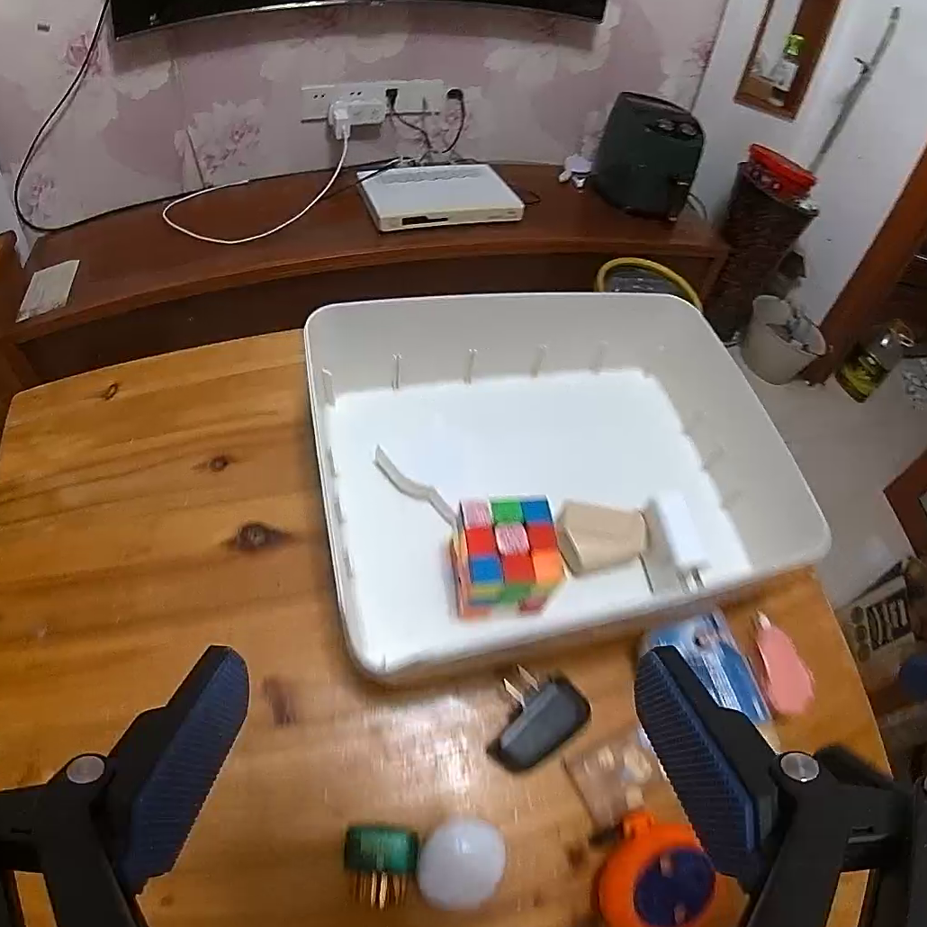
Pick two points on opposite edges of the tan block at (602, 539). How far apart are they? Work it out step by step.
True size ~ 4.3 cm
Edges: (602, 506), (602, 571)
Size in pixels = 571 - 506 = 65 px
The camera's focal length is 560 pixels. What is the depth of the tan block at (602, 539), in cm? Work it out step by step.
Distance from the camera = focal length * true size / size in pixels = 560 * 4.3 / 65 = 37.0 cm
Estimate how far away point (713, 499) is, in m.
0.402
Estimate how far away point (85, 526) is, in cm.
33.9
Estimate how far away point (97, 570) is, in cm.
32.5
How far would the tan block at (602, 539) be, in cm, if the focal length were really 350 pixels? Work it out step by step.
Distance from the camera = focal length * true size / size in pixels = 350 * 4.3 / 65 = 23.2 cm
